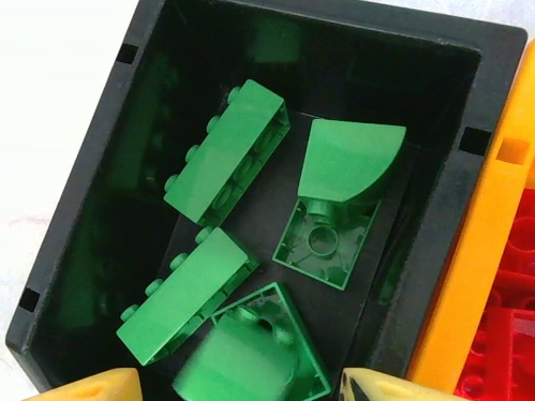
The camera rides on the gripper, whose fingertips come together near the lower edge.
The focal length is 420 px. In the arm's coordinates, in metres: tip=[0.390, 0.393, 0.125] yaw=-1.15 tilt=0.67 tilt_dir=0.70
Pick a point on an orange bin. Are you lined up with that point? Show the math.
Orange bin: at (522, 123)
Going straight down, the gripper lands at: (275, 357)
Gap right in the image ≈ 0.072 m
Gap up in the image ≈ 0.065 m
Image right, in the arm's axes = (cos(yaw), sin(yaw)) = (cos(-1.15), sin(-1.15)) = (0.408, -0.913)
Image up, in the arm's axes = (-sin(yaw), cos(yaw)) = (0.913, 0.408)
Move = gap right × image right + gap up × image up = 0.072 × (0.408, -0.913) + 0.065 × (0.913, 0.408) = (0.089, -0.039) m
Target = tip + move = (0.390, 0.393) + (0.089, -0.039) = (0.479, 0.354) m
Length of the move = √(0.089² + (-0.039)²) = 0.097 m
Lined up (within 0.02 m)? 0.097 ≥ 0.02, so no
